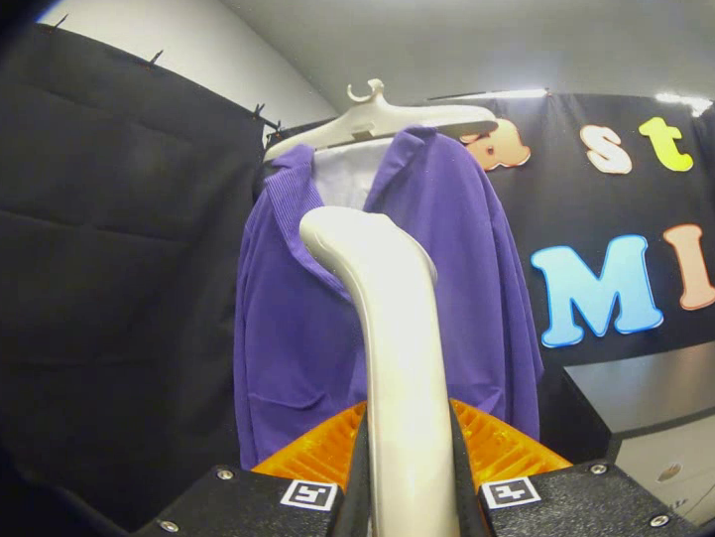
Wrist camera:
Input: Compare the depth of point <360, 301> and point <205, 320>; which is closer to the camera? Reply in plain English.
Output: Point <360, 301> is in front.
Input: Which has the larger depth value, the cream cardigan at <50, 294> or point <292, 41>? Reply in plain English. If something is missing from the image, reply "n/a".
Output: n/a
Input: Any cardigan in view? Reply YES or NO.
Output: YES
